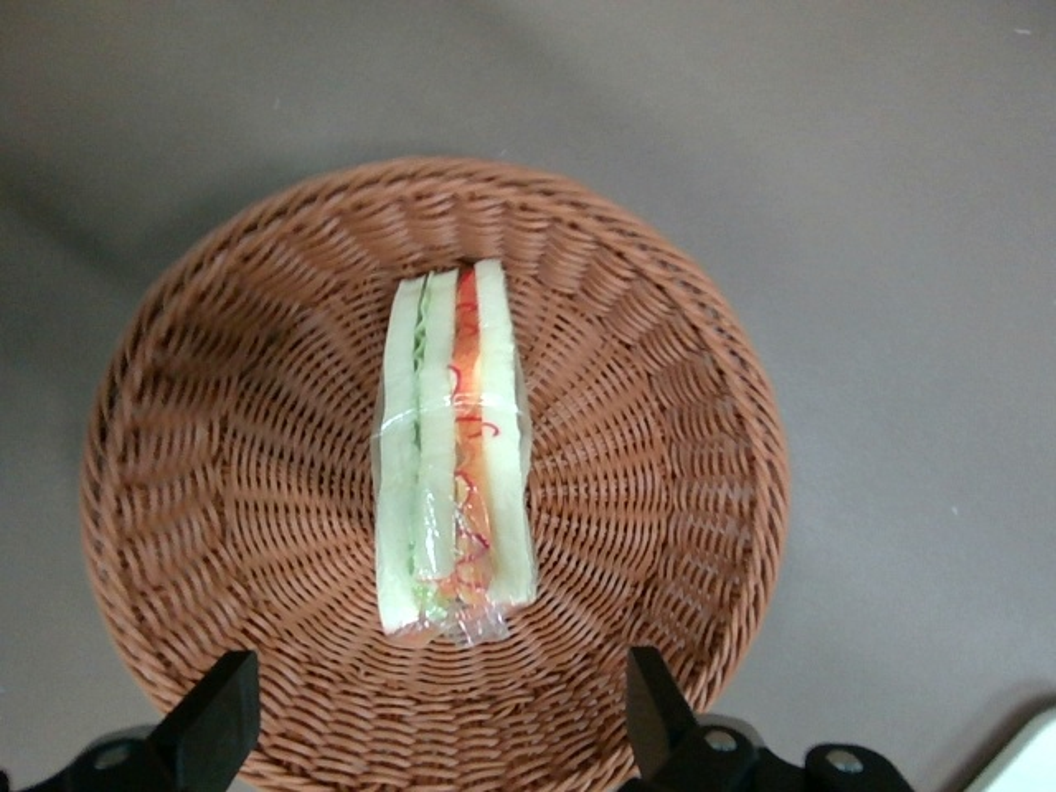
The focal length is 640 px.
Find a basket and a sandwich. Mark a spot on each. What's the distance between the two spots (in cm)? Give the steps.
Basket: at (200, 431), depth ~ 27.8 cm
Sandwich: at (454, 454), depth ~ 23.2 cm
Offset in the image plane ~ 11.7 cm
Depth offset = 27.8 - 23.2 = 4.6 cm
Distance = sqrt(offset in the image plane**2 + depth offset**2) = sqrt(11.7**2 + 4.6**2) = 12.6 cm
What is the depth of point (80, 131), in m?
0.283
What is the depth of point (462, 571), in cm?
23.1
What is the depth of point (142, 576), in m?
0.261
